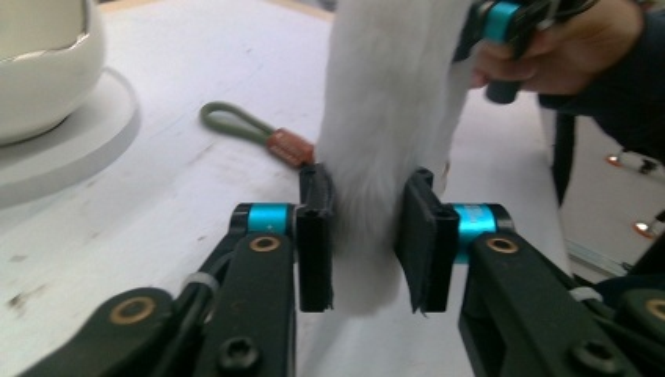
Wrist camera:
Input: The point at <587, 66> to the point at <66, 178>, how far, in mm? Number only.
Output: 341
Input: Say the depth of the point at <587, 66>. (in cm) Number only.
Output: 23.3
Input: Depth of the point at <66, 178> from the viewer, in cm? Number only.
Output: 19.5
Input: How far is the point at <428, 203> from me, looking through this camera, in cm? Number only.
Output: 8.5
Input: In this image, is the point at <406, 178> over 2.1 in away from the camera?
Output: Yes.
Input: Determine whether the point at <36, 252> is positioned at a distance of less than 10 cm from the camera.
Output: No.
